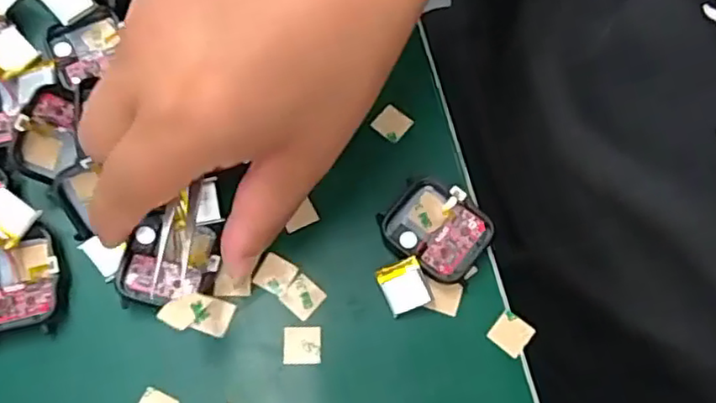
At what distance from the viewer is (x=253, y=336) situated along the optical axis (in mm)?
269

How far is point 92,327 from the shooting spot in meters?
0.270

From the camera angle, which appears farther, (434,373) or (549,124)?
(549,124)

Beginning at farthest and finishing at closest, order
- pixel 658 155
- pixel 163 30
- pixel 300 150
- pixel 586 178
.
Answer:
1. pixel 586 178
2. pixel 658 155
3. pixel 300 150
4. pixel 163 30

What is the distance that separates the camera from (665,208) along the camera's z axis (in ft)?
0.840

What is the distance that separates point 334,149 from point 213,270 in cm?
7.9

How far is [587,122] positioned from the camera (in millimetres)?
280

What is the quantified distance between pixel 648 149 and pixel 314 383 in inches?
6.61

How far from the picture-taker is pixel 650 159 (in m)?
0.260

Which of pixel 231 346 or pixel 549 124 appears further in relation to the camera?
pixel 549 124

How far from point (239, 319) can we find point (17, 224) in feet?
0.331

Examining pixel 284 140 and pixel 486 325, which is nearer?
pixel 284 140

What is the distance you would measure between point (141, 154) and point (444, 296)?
14.1cm

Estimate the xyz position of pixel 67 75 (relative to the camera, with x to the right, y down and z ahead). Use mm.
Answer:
(-138, -60, 301)

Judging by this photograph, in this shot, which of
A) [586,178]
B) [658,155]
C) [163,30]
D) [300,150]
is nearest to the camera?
[163,30]

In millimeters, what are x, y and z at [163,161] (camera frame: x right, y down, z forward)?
(-63, -13, 207)

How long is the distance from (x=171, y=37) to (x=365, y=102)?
7.0 cm

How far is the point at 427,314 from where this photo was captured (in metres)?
0.275

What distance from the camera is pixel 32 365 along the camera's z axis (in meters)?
0.262

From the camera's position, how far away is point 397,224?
28.2cm

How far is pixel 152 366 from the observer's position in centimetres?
26.4

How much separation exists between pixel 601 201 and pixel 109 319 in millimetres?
220

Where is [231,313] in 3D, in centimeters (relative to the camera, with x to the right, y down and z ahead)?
(-5.4, 4.8, 27.2)
